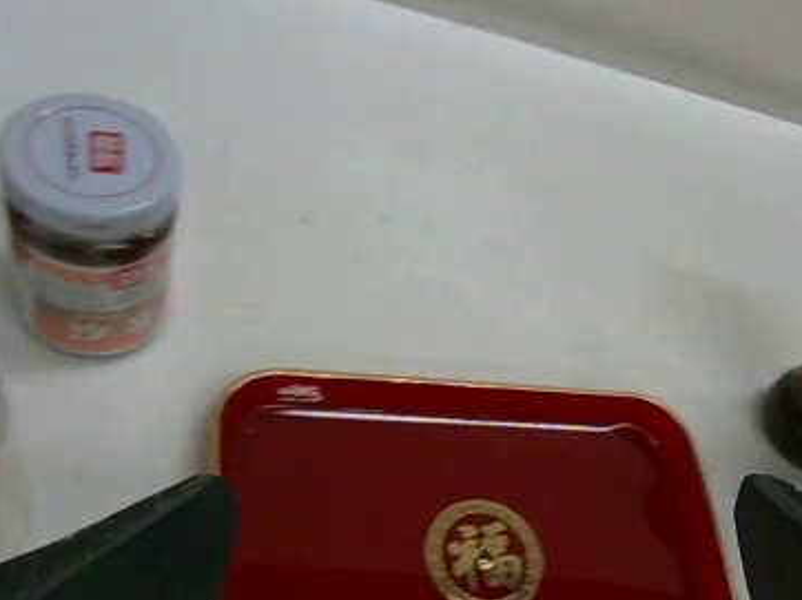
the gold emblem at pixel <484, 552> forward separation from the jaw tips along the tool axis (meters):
0.114
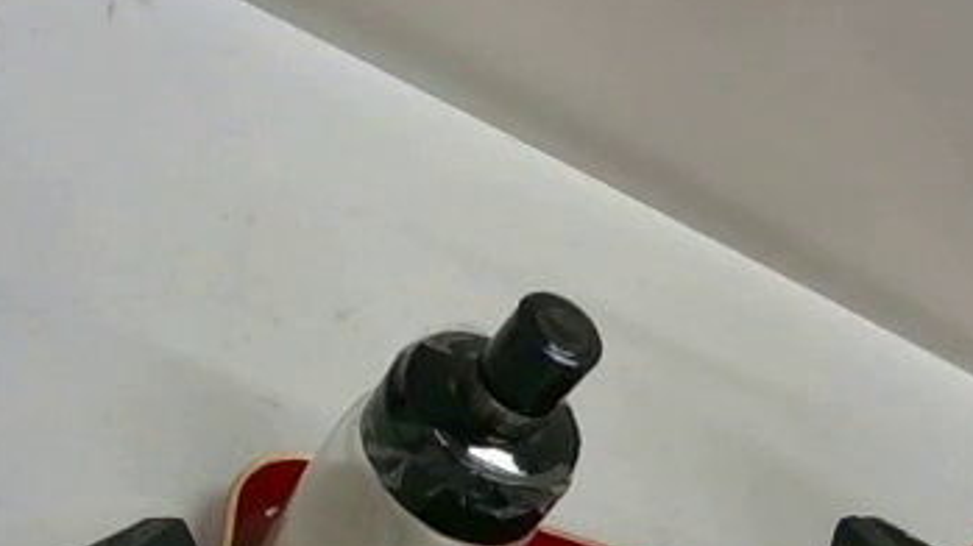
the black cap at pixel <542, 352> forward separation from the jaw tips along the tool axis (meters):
0.098
